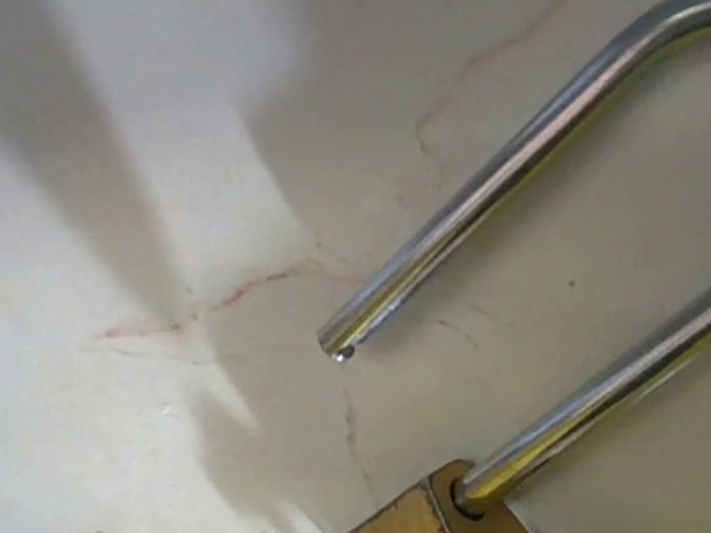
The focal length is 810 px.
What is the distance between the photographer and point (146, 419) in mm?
111

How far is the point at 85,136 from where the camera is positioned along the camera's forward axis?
0.322 ft

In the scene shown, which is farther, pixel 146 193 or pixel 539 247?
pixel 146 193

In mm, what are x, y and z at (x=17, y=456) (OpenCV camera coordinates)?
(-53, 30, 129)

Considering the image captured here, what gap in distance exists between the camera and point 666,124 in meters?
0.066

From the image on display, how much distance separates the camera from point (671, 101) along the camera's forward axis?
0.065 m

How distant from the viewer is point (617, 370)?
7.5cm

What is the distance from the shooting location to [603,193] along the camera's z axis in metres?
0.070

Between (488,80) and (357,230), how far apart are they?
21mm

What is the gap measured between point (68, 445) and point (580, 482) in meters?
0.078

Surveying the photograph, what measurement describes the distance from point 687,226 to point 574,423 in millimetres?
23

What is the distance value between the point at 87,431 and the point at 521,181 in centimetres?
7.7

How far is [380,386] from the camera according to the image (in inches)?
3.54

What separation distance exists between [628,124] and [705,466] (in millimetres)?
34

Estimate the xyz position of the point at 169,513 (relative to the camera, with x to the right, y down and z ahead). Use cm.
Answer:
(-2.7, 3.6, 11.6)

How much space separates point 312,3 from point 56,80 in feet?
0.117

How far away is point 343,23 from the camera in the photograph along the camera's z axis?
0.253ft

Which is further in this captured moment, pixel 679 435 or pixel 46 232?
pixel 46 232

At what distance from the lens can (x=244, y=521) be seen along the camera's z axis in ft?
0.358

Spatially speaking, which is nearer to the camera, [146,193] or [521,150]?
[521,150]

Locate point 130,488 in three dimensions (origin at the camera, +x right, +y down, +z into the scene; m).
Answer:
(-0.033, 0.032, 0.119)
